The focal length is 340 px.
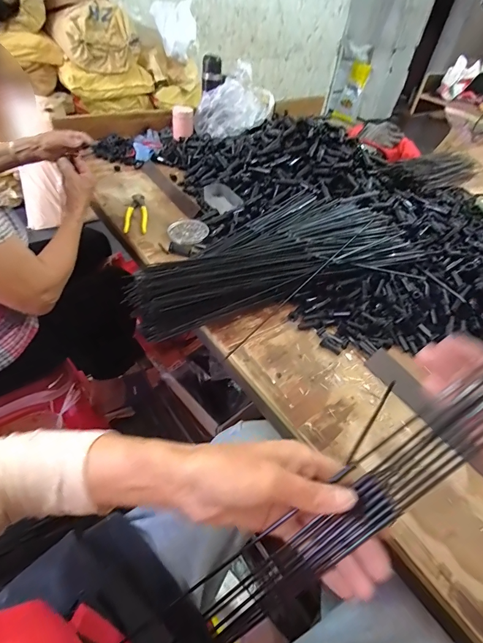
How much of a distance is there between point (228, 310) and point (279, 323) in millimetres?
101

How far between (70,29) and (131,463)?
7.326 feet

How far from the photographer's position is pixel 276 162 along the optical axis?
88.0 centimetres

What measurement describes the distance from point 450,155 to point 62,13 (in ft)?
6.239

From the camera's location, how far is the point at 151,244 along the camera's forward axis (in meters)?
0.751

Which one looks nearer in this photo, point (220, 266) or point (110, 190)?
point (220, 266)

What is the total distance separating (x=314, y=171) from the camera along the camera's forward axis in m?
0.881

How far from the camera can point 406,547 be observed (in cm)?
38.9

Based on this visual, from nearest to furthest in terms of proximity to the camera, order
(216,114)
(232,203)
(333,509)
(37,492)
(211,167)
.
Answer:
(333,509) < (37,492) < (232,203) < (211,167) < (216,114)

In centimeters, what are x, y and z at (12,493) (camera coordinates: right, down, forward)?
(-21.0, 15.7, 31.4)

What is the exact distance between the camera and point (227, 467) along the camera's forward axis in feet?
0.787

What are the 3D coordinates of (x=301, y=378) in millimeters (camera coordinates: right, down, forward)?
(95, 90, 541)

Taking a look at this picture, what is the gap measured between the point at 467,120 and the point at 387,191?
1581 mm

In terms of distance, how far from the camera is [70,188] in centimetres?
76.7

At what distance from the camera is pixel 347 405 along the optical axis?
20.26 inches

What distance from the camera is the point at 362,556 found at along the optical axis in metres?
0.232

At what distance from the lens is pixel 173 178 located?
3.146 ft

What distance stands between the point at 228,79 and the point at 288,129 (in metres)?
0.271

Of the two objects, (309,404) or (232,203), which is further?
(232,203)

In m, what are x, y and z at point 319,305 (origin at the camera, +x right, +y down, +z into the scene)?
(0.147, -0.031, 0.644)

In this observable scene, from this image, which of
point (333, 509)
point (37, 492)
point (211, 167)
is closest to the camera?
point (333, 509)

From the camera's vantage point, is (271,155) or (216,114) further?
(216,114)

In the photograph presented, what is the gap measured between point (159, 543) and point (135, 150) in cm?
101.6
